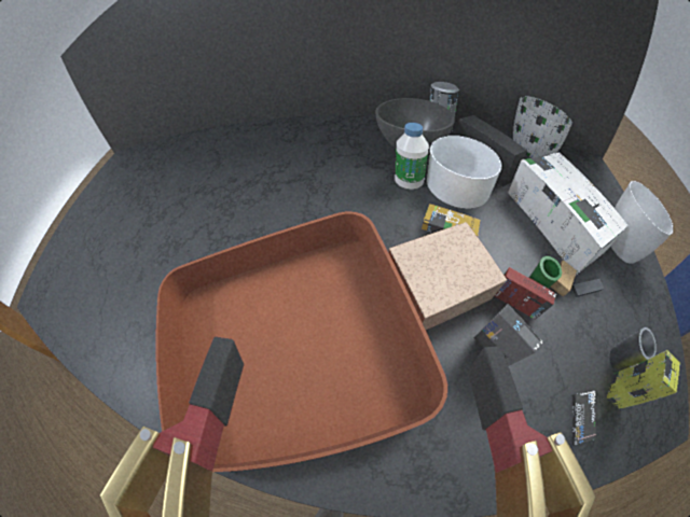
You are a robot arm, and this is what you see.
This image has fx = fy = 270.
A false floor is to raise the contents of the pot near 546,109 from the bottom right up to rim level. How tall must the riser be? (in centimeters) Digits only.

12

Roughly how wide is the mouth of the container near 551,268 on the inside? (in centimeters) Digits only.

3

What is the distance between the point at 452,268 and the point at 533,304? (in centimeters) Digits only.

14

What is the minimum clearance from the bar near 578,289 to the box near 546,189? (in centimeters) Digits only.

2

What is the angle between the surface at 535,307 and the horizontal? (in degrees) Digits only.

90

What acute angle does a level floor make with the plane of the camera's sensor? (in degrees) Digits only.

34

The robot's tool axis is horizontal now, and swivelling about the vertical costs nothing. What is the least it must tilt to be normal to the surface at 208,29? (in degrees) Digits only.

0

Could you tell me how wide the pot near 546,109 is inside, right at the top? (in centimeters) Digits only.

14

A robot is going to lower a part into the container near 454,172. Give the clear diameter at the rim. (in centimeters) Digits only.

13

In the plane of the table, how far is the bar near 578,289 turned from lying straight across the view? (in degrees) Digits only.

2

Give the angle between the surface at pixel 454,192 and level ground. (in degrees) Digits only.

88

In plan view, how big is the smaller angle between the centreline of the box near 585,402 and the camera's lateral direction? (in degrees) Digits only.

82

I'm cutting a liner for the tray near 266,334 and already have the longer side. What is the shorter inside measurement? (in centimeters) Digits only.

28

